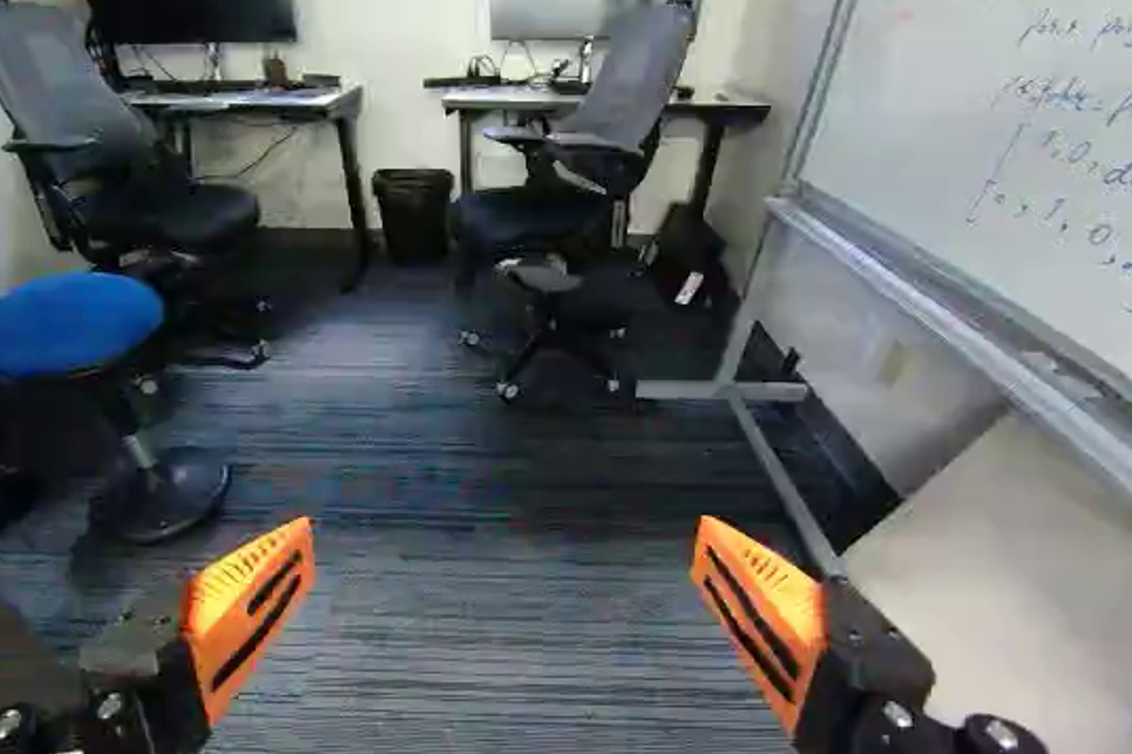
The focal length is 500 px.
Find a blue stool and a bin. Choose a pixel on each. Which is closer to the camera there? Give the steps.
Blue stool: at (68, 328), depth: about 91.6 cm
Bin: at (412, 195), depth: about 234.7 cm
Depths: 91.6 < 234.7
Answer: blue stool
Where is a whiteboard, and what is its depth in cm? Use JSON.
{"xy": [985, 123], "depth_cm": 70.0}
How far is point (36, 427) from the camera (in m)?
1.521
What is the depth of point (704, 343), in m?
1.975
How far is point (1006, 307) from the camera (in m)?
0.664
